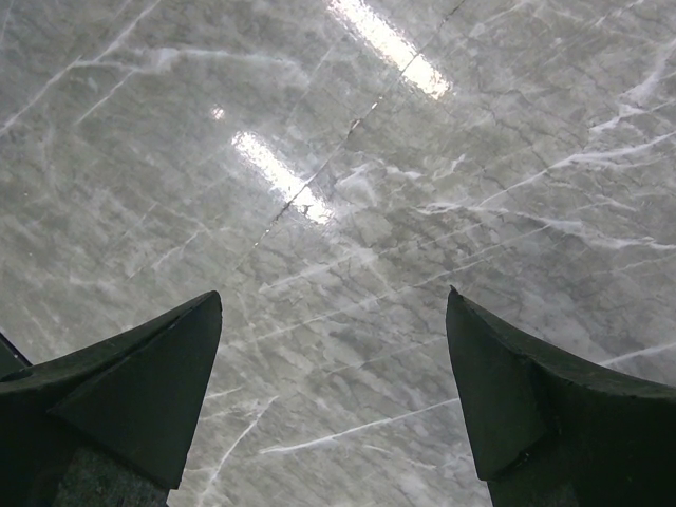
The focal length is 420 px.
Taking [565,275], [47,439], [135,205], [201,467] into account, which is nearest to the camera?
[47,439]

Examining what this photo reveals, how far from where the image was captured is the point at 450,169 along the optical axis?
0.712 ft

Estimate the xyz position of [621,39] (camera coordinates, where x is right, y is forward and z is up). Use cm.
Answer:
(12.5, 18.6, 9.6)

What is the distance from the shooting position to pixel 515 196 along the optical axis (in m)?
0.212

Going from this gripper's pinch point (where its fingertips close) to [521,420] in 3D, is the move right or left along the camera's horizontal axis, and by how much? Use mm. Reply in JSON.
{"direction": "right", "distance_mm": 41}

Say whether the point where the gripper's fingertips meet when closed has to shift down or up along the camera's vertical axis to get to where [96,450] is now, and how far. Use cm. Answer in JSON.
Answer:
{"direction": "down", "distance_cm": 1.9}

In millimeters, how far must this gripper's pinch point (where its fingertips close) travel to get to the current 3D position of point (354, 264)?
94

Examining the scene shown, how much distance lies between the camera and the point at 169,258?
27.4 centimetres

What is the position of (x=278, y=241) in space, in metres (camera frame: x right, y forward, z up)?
(-0.041, 0.251, 0.006)

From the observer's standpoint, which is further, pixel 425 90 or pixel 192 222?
pixel 192 222

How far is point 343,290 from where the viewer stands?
247 millimetres

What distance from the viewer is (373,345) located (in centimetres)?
25.0

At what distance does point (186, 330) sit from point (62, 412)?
0.050 meters

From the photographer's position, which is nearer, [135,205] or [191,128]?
[191,128]

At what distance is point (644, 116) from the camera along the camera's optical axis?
19.0cm

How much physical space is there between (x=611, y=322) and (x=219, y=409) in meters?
0.251

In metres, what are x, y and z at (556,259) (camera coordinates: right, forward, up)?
(0.108, 0.213, -0.004)

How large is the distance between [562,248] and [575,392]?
0.544 ft

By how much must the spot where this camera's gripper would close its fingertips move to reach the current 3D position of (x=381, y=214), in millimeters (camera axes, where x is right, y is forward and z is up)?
(25, 82, 39)

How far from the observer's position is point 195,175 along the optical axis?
0.256 metres

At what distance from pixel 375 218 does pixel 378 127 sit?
0.049 metres

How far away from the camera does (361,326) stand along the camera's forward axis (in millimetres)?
249

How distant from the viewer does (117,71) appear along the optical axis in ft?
0.832

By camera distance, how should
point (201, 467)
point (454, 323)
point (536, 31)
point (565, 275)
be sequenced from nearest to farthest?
point (454, 323)
point (536, 31)
point (565, 275)
point (201, 467)

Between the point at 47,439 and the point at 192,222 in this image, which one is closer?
the point at 47,439

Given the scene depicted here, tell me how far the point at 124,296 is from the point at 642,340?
1.047ft

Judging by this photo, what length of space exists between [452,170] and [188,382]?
162mm
